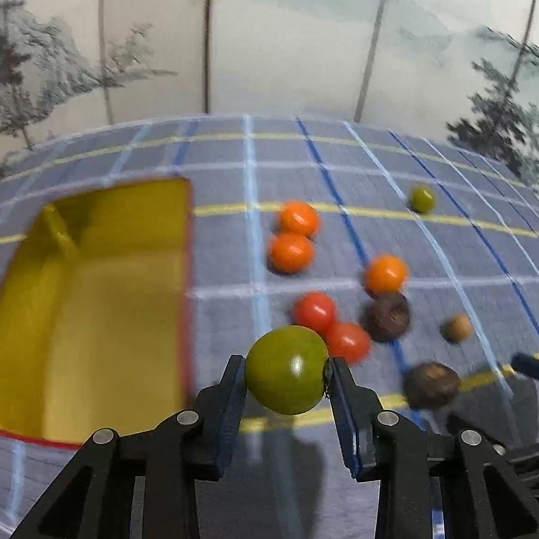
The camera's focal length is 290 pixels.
Width-wise, the green tomato comes in at 0.03 meters.
The distance of the green tomato near (287,370) from the red toffee tin near (76,300) is about 0.22 meters.
